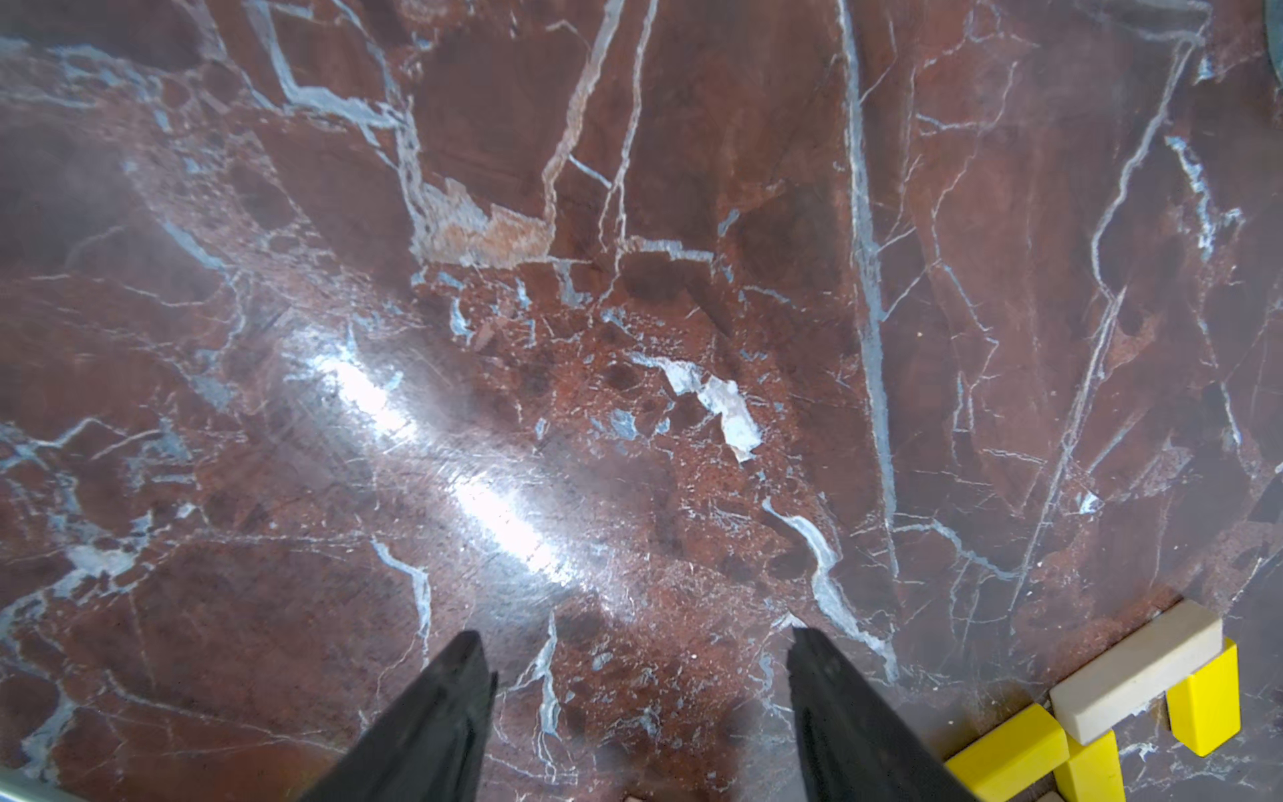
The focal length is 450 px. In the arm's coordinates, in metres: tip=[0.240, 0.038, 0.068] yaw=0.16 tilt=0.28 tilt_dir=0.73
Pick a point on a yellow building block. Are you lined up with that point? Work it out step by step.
Yellow building block: at (1089, 775)
Spot straight below the gripper: (598, 502)
Error right in the picture: about 0.269 m
Error up in the picture: about -0.191 m
Picture right, in the arm's axes = (cos(yaw), sin(yaw)) = (cos(0.16), sin(0.16)) = (0.987, 0.159)
Picture up, in the arm's axes = (-sin(yaw), cos(yaw)) = (-0.159, 0.987)
Move = error right * picture right + error up * picture up = 0.269 * (0.987, 0.159) + (-0.191) * (-0.159, 0.987) = (0.296, -0.146) m
New position = tip + move = (0.240, 0.038) + (0.296, -0.146) = (0.536, -0.108) m
Distance to move = sqrt(0.296^2 + (-0.146)^2) = 0.330 m
Lined up (within 0.02 m)? 0.330 >= 0.02, so no
